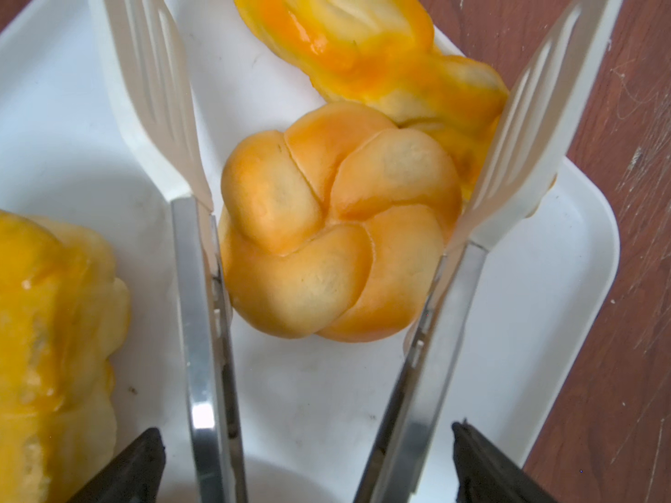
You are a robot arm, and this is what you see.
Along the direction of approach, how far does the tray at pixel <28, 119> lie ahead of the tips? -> Something like 6.3 centimetres.
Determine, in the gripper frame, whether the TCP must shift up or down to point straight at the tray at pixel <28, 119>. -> For pointing at the tray at pixel <28, 119>, the required vertical shift in the gripper's own frame is up.
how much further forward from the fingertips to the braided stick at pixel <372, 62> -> 7.6 centimetres from the fingertips.
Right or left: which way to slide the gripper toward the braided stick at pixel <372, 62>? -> Right for the braided stick at pixel <372, 62>.
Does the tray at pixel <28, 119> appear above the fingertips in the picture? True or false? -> True.
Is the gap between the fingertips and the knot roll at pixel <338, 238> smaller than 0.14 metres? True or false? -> True
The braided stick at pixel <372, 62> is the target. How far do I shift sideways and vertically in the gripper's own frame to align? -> Move 2.2 centimetres to the right and 10.1 centimetres up.
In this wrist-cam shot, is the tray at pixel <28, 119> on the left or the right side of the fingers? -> Easy: left.
